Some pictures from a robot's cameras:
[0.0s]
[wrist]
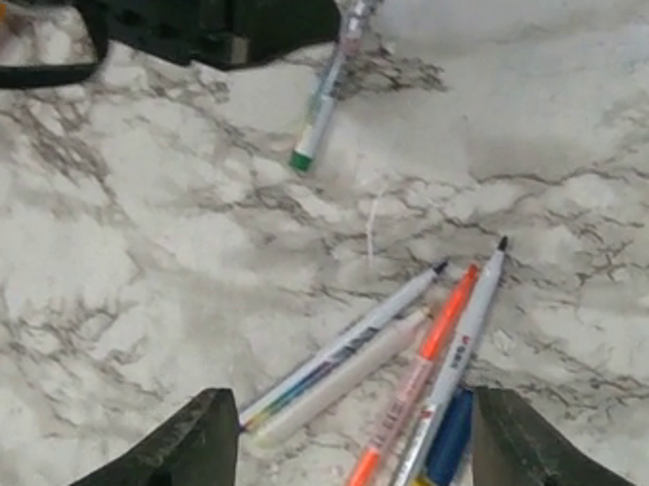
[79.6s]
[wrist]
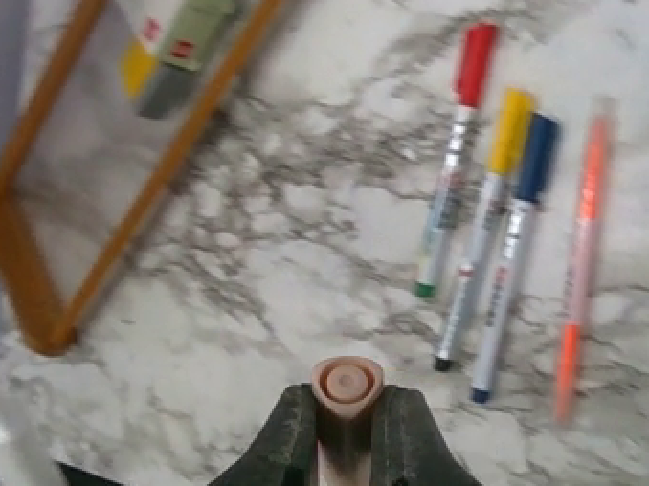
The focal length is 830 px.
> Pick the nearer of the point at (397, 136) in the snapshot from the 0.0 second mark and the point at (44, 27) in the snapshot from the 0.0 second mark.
the point at (397, 136) in the snapshot from the 0.0 second mark
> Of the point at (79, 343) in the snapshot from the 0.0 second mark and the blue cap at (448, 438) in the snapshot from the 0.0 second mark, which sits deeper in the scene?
the point at (79, 343) in the snapshot from the 0.0 second mark
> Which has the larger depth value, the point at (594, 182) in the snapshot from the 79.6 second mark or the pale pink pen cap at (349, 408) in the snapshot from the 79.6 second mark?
the point at (594, 182) in the snapshot from the 79.6 second mark
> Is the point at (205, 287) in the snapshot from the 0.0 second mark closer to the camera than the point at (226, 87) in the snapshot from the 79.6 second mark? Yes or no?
yes
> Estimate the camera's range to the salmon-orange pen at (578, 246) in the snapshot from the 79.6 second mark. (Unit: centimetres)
37.2 cm
